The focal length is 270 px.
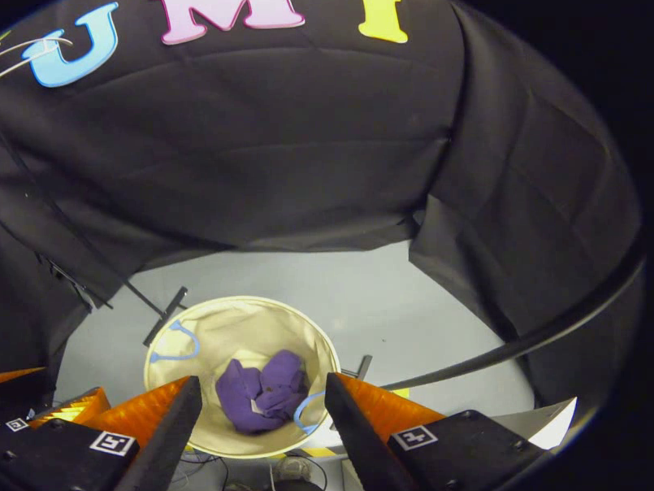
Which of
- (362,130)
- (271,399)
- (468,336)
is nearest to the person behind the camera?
(271,399)

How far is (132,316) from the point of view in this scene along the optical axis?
2.952 ft

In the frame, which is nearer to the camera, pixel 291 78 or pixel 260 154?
pixel 291 78

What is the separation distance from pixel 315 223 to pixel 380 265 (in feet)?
1.328

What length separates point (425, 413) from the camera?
0.089 metres

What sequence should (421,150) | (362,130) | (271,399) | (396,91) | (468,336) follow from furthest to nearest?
(468,336) → (421,150) → (362,130) → (396,91) → (271,399)

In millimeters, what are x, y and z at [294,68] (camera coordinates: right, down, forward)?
(-40, -505, 509)

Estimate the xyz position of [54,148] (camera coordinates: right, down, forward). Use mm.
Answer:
(-762, -373, 386)

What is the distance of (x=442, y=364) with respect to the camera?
970 millimetres

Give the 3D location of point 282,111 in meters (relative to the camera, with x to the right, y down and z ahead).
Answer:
(-0.095, -0.417, 0.619)

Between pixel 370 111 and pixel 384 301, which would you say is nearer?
pixel 370 111

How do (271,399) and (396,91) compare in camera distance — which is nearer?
(271,399)

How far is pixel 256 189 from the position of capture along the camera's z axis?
847 millimetres

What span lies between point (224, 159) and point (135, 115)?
1.029 ft

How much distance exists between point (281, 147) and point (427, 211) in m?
0.731

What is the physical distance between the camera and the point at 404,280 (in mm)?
1210

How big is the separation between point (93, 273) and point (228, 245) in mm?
687

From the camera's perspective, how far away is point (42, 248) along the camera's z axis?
1.831 feet

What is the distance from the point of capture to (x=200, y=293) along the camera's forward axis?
1053mm

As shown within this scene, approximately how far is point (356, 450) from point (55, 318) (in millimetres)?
1518

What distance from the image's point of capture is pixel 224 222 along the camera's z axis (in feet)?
3.097

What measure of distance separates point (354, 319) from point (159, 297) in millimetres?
905

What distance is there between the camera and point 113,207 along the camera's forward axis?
2.246ft
